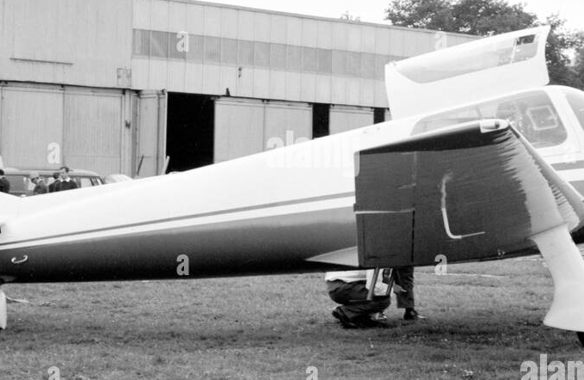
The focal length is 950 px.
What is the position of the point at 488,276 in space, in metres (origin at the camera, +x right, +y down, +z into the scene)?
(3.21, 1.41, 15.32)

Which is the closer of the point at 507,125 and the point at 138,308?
the point at 507,125

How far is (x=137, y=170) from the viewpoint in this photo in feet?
117

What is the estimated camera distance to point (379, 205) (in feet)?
26.3

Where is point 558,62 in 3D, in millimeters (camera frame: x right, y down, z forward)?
(20137, -9644, 71054)

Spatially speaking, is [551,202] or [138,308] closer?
[551,202]

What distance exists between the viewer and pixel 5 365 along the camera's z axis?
7.73m

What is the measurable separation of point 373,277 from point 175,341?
81.8 inches

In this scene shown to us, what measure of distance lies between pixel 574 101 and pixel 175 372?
459cm

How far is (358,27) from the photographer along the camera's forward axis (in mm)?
42575

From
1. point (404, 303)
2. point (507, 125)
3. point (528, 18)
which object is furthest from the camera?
point (528, 18)

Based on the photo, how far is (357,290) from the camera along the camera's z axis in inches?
400

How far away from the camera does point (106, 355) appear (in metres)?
8.32

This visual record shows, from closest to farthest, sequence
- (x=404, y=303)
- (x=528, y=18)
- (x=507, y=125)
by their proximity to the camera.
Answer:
(x=507, y=125) → (x=404, y=303) → (x=528, y=18)

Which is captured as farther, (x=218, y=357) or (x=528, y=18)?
(x=528, y=18)

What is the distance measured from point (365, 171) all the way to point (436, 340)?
96.2 inches

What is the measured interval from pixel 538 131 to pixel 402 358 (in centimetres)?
254

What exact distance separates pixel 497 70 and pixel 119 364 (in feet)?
14.8

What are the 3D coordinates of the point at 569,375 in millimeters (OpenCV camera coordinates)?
(2130, 1421, 7201)

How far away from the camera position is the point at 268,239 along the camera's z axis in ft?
29.4

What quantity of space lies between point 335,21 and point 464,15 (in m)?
39.1

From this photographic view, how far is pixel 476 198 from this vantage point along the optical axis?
8.02m

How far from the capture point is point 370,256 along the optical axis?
335 inches
